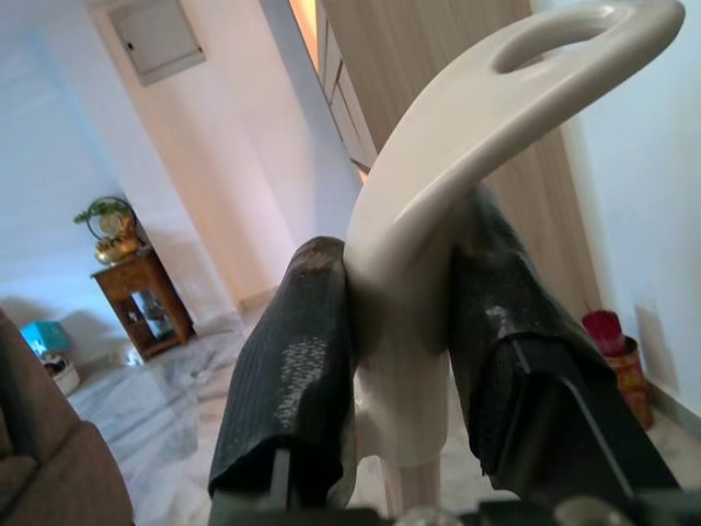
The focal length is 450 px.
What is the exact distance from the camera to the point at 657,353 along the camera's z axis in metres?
1.02

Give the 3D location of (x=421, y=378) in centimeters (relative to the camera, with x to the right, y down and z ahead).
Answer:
(1.4, 2.5, 9.1)

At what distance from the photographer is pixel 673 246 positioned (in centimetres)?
85.4

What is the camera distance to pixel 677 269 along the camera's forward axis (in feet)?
2.83

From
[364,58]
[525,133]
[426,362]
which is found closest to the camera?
[525,133]

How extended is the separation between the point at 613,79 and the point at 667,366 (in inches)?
46.71

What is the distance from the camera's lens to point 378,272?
0.07 m

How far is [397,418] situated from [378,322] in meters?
0.03

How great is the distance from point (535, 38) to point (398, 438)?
0.280 feet

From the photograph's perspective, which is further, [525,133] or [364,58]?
[364,58]

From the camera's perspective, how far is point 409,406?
0.315 feet

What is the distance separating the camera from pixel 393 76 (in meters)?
1.02

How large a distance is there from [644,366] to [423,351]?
1247mm

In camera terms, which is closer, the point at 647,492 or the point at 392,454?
the point at 647,492

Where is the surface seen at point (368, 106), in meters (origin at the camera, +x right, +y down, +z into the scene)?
(0.037, -0.353, 1.034)

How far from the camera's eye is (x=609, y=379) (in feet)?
0.24

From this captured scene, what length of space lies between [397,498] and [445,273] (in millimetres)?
76

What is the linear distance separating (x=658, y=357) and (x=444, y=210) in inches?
47.34

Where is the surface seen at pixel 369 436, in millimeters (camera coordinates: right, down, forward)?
(4, 43, 105)

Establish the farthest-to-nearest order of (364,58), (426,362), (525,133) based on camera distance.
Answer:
(364,58) > (426,362) > (525,133)

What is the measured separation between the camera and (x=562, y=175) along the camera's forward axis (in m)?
1.10

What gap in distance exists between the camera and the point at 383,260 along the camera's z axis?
0.07 m

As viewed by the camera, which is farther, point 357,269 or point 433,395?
point 433,395
